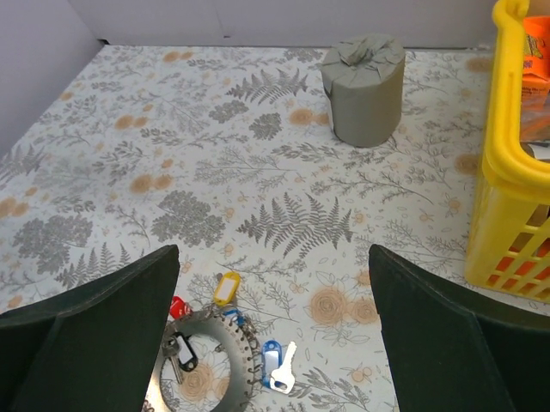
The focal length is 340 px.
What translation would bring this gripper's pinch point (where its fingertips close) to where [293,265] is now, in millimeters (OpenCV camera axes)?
(24, 51, 275)

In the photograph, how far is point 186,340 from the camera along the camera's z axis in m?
0.40

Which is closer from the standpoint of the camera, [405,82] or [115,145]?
[405,82]

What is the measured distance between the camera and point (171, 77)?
2.322 feet

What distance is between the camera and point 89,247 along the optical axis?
1.692 ft

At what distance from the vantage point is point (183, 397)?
372 mm

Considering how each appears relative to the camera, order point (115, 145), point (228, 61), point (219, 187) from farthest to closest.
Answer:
point (228, 61), point (115, 145), point (219, 187)

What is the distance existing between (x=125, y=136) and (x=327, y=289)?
48.3 centimetres

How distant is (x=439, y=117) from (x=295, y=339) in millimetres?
375

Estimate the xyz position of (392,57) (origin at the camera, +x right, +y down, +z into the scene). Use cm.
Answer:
(14.4, -18.9, 41.4)

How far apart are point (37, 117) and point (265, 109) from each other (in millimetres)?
592

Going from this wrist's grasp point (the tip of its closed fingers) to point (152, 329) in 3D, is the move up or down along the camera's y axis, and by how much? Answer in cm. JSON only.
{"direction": "down", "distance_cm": 2.3}

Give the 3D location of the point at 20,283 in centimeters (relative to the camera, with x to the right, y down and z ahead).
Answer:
(-39.0, 11.3, 51.0)

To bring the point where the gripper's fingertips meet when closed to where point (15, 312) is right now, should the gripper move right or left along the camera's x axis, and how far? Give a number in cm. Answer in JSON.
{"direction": "left", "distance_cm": 5.7}

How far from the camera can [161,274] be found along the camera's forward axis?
0.416 ft

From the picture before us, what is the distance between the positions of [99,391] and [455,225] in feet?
1.36

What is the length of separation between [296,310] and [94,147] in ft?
1.66

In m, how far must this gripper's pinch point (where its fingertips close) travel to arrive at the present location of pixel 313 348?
0.26

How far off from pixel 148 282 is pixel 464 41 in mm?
661

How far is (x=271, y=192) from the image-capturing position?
492mm

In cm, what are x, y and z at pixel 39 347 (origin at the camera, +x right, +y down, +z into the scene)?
(-4.4, 2.6, 6.2)

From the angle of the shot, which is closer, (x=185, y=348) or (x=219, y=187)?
(x=185, y=348)

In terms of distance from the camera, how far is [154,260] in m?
0.12

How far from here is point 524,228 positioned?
0.723 ft

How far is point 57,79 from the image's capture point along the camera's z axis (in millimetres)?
823

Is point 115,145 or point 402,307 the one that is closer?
point 402,307

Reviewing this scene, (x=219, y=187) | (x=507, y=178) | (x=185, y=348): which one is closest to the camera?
(x=507, y=178)
